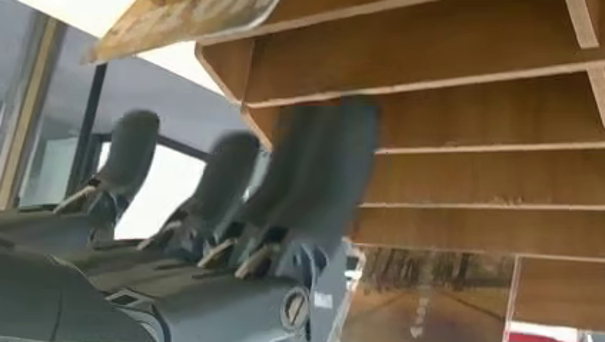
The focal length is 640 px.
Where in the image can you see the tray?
[512, 43]

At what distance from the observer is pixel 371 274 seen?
0.214 m

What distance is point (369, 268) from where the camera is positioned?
216 millimetres

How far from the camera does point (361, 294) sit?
210 millimetres

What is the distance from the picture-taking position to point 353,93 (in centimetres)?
15.7
